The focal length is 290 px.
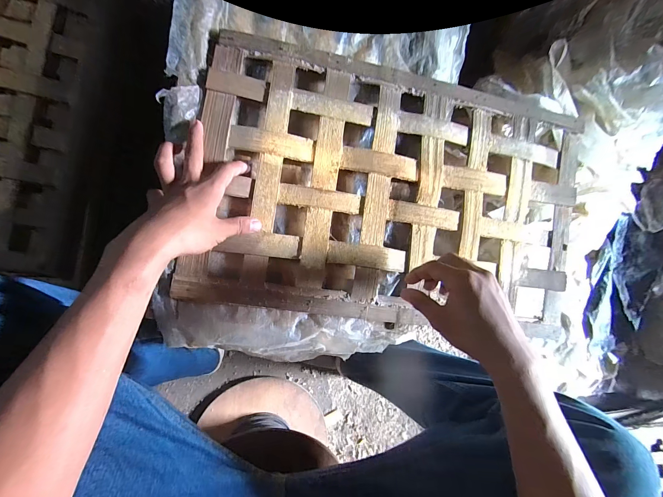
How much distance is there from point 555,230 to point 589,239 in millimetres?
470

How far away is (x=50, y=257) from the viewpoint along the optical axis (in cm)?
42.3

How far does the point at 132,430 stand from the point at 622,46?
1030mm

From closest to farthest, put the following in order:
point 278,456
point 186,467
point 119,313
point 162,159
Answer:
point 119,313 → point 186,467 → point 162,159 → point 278,456

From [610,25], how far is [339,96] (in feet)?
2.21

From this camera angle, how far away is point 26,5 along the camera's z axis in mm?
417

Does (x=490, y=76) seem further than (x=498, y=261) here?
Yes

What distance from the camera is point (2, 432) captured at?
178 mm

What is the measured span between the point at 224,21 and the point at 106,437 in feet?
1.51

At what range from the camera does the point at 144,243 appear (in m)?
0.25

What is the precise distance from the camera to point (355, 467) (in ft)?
1.05

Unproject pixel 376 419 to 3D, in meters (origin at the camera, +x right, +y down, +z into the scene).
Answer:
(0.110, 0.421, 0.721)

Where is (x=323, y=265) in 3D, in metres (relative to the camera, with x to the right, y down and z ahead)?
(-0.010, 0.022, 0.377)

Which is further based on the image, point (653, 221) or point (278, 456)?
point (653, 221)

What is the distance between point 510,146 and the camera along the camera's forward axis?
1.391 ft

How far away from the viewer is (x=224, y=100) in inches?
14.12

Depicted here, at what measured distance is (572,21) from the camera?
607 mm

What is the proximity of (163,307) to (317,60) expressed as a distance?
0.36 meters

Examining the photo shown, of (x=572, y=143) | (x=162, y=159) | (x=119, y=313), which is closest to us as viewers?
(x=119, y=313)

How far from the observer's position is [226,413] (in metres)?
0.64

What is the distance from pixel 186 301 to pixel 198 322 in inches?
1.25

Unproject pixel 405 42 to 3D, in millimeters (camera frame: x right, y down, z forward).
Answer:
(105, -291, 415)
